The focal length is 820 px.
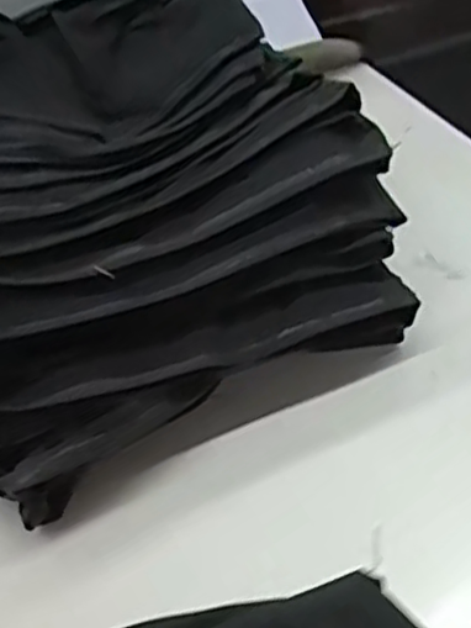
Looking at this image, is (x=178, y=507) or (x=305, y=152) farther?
(x=305, y=152)

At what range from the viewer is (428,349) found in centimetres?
46.5

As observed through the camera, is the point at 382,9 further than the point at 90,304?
Yes

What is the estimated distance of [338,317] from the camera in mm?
418

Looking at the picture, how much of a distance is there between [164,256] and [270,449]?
110 mm

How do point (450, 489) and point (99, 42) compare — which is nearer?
point (450, 489)

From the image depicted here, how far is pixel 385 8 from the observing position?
82.92 inches

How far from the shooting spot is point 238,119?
46.3cm

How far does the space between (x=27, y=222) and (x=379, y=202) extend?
0.183 m

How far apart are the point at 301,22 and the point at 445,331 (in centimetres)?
50.7

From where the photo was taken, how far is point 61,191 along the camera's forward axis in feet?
1.448

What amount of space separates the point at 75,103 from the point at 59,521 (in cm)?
24.8

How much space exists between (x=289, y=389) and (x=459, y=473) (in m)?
0.098

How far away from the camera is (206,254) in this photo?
416 mm

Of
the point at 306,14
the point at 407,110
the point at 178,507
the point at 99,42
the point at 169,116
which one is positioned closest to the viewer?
the point at 178,507

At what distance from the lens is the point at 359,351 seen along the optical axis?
45.5cm

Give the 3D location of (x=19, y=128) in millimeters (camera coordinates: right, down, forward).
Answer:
(-120, -100, 466)

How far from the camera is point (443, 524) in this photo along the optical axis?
15.79 inches

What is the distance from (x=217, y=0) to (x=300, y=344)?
0.246m

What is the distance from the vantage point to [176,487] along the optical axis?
0.387 metres

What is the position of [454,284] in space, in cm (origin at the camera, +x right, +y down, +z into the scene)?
(13.4, -1.6, 50.9)

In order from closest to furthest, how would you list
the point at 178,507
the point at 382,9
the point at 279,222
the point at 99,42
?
the point at 178,507, the point at 279,222, the point at 99,42, the point at 382,9

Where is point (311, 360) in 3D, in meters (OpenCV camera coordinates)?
(0.041, 0.027, 0.444)
